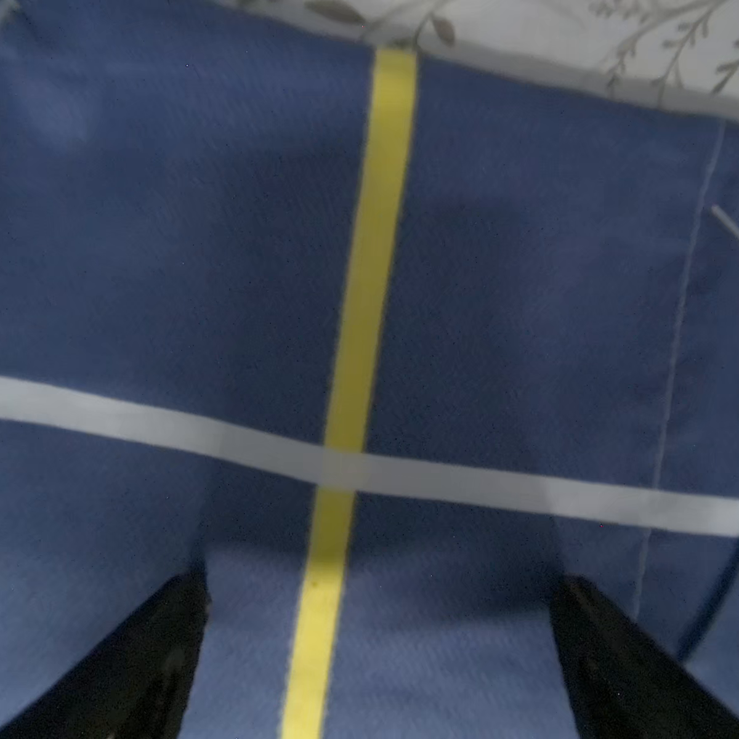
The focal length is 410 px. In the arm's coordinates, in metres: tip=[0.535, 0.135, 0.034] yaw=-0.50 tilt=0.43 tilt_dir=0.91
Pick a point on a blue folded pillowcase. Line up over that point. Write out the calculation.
Blue folded pillowcase: pixel (65, 255)
Where the gripper would land: (386, 598)
Gap right in the picture ≈ -0.067 m
Gap up in the picture ≈ 0.071 m
Picture right, in the arm's axes = (cos(yaw), sin(yaw)) = (cos(-0.50), sin(-0.50)) = (0.878, -0.479)
Picture up, in the arm's axes = (-sin(yaw), cos(yaw)) = (0.479, 0.878)
Move = gap right · picture right + gap up · picture up = -0.067 · (0.878, -0.479) + 0.071 · (0.479, 0.878) = (-0.025, 0.094) m
Target = tip + move = (0.535, 0.135) + (-0.025, 0.094) = (0.510, 0.229) m
Length of the move = √((-0.025)² + 0.094²) = 0.097 m
Lined up before the move (within 0.02 m)? 0.097 ≥ 0.02, so no
